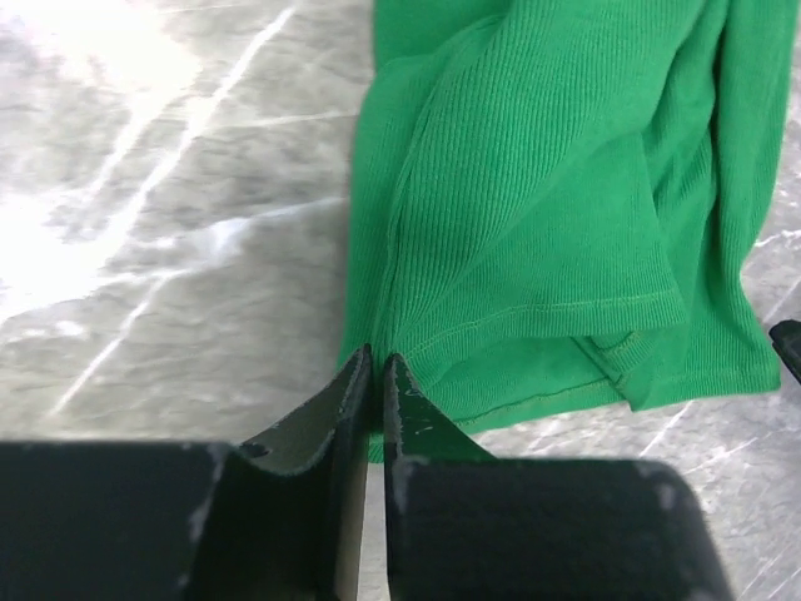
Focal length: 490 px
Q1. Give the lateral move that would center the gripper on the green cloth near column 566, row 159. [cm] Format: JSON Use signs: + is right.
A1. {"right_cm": 6.4}

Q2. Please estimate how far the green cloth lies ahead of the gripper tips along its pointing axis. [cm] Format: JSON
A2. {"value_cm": 6.9}

